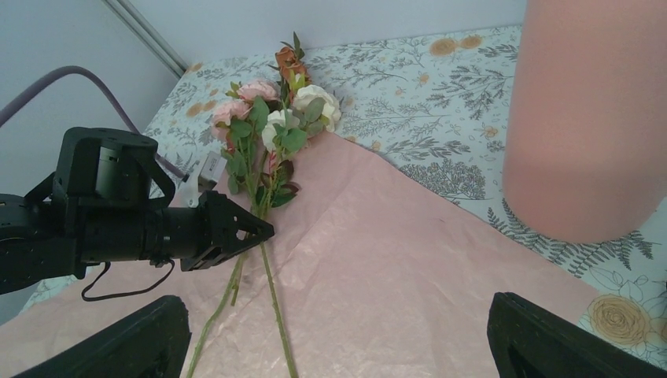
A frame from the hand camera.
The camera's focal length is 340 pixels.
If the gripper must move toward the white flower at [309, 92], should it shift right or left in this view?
Left.
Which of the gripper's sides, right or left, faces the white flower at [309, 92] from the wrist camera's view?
Left.
